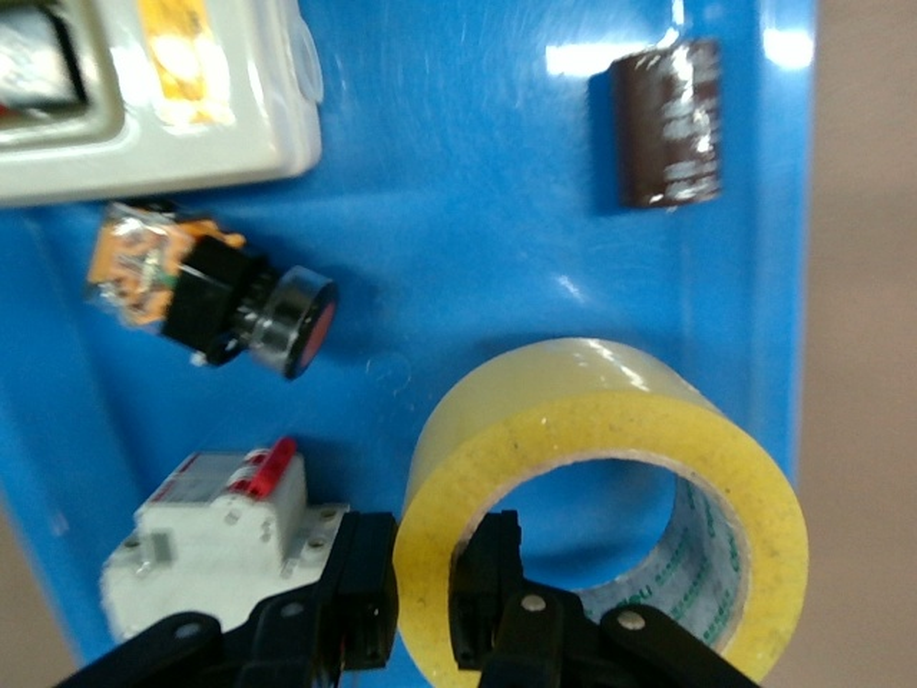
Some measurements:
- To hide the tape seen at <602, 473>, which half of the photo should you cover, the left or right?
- right
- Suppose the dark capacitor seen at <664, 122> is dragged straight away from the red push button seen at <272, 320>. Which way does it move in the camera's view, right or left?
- right
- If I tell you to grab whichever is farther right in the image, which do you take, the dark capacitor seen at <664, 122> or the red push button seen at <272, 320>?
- the dark capacitor
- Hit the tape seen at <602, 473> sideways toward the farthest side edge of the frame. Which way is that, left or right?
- left
